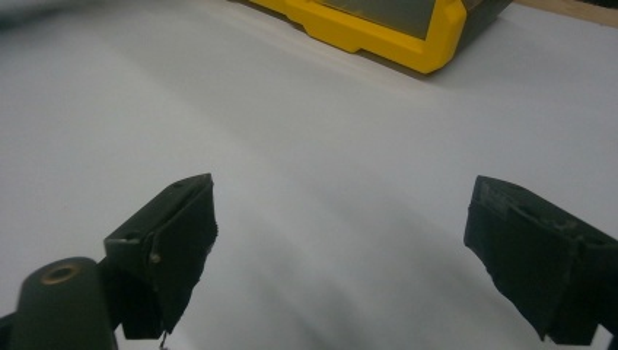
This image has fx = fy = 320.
* **lens-to-point at (28, 255) distance:** 16.2 cm.
* **Euclidean the point at (252, 311)–the point at (41, 21):** 38.8 cm.
* **farther from camera (the point at (188, 143) vs the point at (252, 311)):** The point at (188, 143).
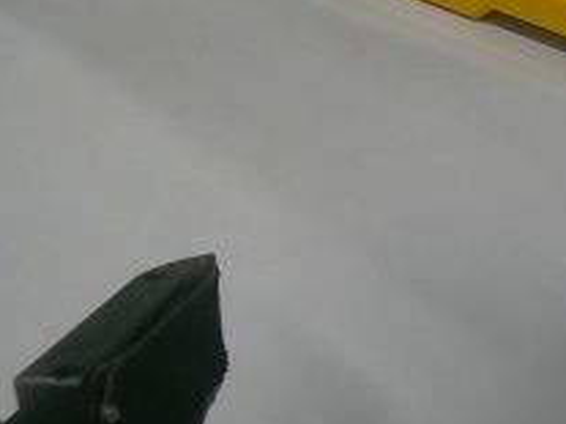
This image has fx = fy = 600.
* **lens-to-point at (389, 244) distance:** 18.8 cm.
* **Euclidean the point at (389, 244)–the point at (266, 408):** 6.4 cm.
* **farther from camera (the point at (266, 408) vs the point at (198, 88)):** The point at (198, 88).
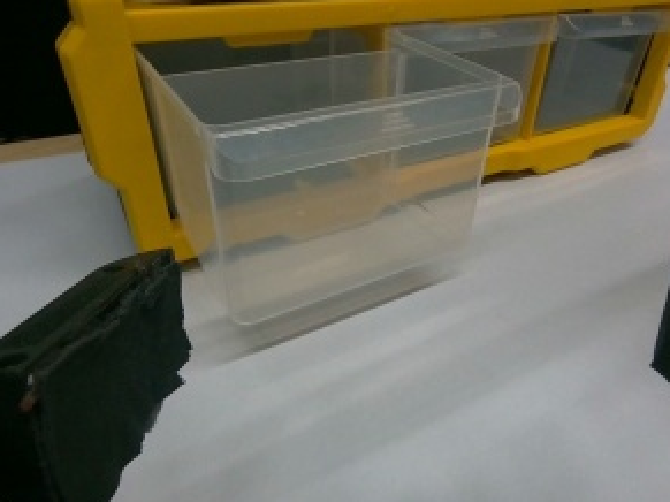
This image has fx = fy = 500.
* **lens-to-point at (210, 367) distance:** 20.6 cm.
* **Euclidean the point at (447, 381)–the point at (302, 447):** 6.3 cm.
* **farther from camera (the point at (224, 249) vs the point at (597, 113)):** The point at (597, 113).
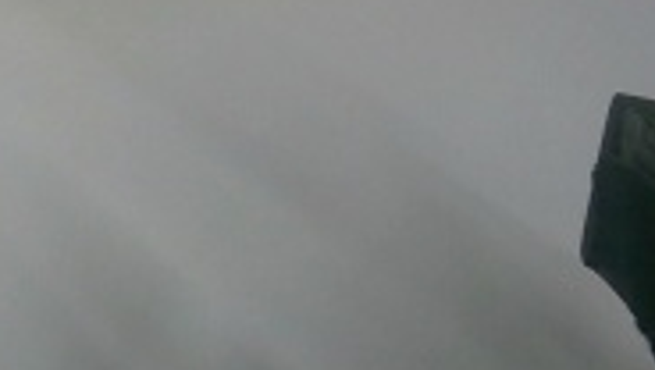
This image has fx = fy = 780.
* **lens-to-point at (571, 101) distance:** 19.4 cm.
* **Euclidean the point at (197, 204)–the point at (329, 304):** 3.5 cm.
* **farther from camera (the point at (624, 26) vs the point at (329, 304)):** The point at (624, 26).
